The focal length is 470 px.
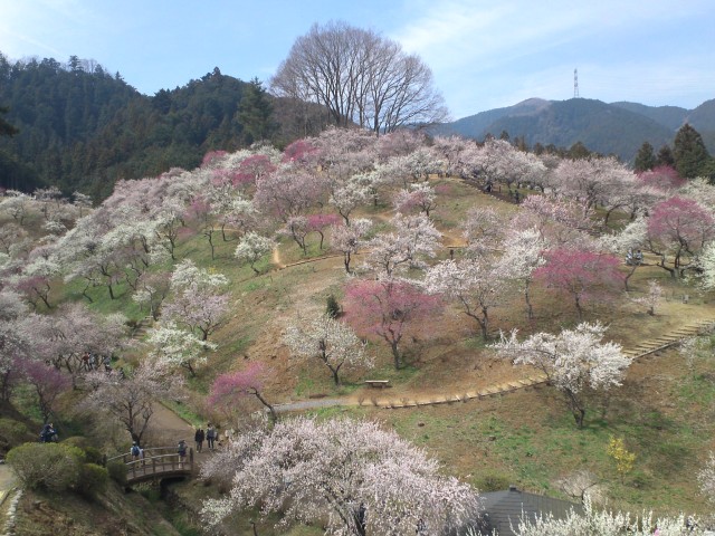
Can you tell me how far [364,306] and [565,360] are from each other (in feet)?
39.0

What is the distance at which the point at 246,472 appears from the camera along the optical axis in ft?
54.2

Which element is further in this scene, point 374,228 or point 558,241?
point 374,228

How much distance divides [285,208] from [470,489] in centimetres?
3565

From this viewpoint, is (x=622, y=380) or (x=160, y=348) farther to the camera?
(x=160, y=348)

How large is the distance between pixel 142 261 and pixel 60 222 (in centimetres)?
2645

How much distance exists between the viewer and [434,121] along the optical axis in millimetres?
70875

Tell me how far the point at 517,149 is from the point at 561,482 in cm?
5829

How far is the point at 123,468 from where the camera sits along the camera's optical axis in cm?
1959

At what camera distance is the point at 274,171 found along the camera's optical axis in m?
53.2

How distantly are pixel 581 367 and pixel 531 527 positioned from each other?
41.3 ft

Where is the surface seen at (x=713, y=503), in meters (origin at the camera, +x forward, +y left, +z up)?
(16.77, -12.81, -8.47)

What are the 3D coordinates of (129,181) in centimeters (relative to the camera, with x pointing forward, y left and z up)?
(6944, 3407, 1291)

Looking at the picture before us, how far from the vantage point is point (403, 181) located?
4947 centimetres

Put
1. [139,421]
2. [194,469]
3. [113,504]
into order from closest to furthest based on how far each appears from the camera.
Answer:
1. [113,504]
2. [194,469]
3. [139,421]

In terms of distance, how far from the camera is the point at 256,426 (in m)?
21.3

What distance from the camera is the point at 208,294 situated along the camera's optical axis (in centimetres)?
3456

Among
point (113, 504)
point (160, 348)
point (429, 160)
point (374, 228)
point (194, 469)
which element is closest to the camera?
point (113, 504)

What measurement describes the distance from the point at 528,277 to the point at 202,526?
879 inches

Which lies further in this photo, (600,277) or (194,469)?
(600,277)

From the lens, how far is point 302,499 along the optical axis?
16.9 metres

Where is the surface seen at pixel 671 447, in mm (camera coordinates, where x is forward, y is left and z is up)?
(19750, -13338, -7605)

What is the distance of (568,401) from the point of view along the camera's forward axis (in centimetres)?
2278
